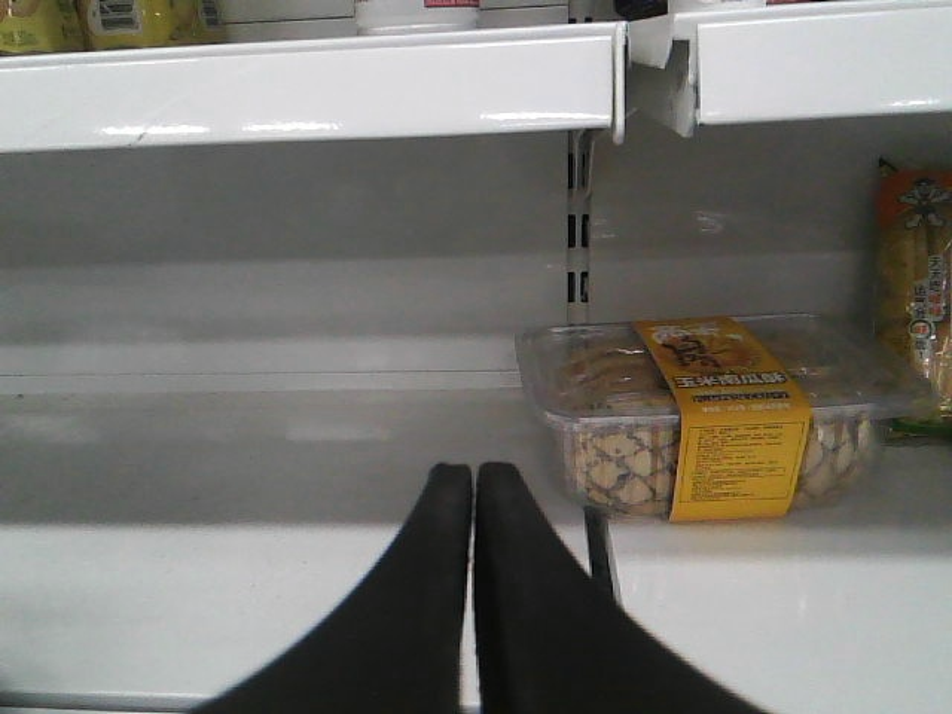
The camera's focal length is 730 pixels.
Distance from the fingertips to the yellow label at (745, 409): 34.0 cm.
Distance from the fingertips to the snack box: 36.5 cm.
